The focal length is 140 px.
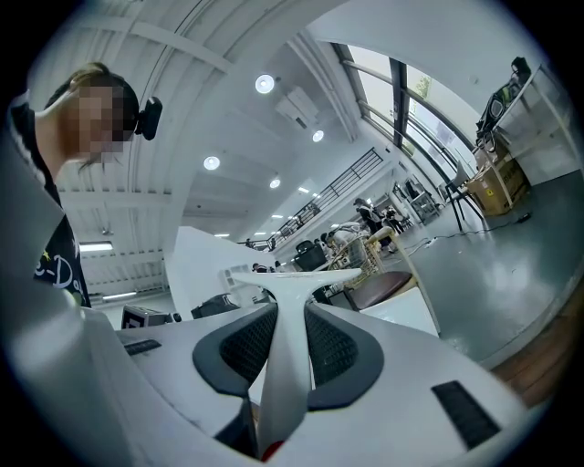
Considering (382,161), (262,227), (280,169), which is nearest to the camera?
(382,161)

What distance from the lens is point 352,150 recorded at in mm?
5492

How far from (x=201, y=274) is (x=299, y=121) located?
5342mm

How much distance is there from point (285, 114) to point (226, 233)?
7589 millimetres

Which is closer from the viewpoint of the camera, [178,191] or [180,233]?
[178,191]

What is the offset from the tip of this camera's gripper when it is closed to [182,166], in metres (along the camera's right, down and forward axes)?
(-1.366, -0.857, 1.227)

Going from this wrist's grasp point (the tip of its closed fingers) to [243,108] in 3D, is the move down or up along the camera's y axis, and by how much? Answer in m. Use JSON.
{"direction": "up", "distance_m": 3.969}

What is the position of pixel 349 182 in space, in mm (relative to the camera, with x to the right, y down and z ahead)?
(2471, -2145, 5646)

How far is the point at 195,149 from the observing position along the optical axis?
122.7 cm

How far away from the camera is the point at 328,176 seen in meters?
6.356

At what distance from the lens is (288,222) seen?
7.707m

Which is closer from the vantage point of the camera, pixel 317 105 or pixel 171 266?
pixel 171 266

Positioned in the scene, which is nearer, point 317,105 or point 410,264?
point 410,264

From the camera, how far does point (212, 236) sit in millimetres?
4255

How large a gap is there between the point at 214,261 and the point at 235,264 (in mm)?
695

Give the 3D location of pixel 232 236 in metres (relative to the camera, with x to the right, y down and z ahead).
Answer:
(-4.145, 0.366, 8.911)

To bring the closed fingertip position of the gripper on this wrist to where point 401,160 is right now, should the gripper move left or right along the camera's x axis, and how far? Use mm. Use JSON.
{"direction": "right", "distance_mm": 3655}

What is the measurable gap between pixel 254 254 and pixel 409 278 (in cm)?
511.7

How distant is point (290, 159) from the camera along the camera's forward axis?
6.081 m

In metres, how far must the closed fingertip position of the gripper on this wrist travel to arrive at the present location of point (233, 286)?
4.175

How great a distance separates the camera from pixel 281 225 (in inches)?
329.05

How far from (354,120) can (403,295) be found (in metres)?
6.415

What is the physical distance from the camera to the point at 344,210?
20.192 feet

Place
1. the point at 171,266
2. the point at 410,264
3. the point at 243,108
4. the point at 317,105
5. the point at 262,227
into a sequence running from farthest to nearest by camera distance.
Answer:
1. the point at 262,227
2. the point at 317,105
3. the point at 243,108
4. the point at 171,266
5. the point at 410,264

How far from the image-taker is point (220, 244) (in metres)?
4.298

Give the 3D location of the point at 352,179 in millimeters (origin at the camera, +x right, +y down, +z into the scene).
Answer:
(2643, -2315, 5608)

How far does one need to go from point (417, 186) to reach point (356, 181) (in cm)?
256.9
